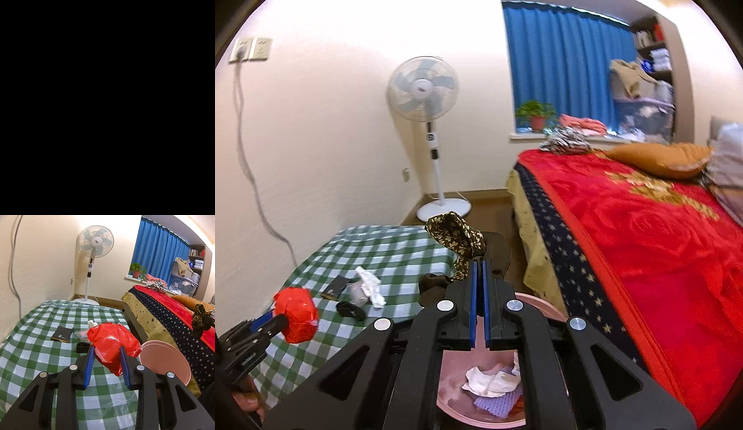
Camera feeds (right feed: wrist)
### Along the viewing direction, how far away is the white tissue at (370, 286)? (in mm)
The depth is 345 millimetres.

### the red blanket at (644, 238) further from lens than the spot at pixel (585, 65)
Nope

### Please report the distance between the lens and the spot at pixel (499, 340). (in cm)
Roughly 6.4 centimetres from the viewpoint.

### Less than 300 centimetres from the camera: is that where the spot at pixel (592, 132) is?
Yep

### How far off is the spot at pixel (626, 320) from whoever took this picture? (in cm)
It's 14.7 centimetres away.

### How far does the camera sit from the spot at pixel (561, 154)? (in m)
It's about 0.807 metres away.

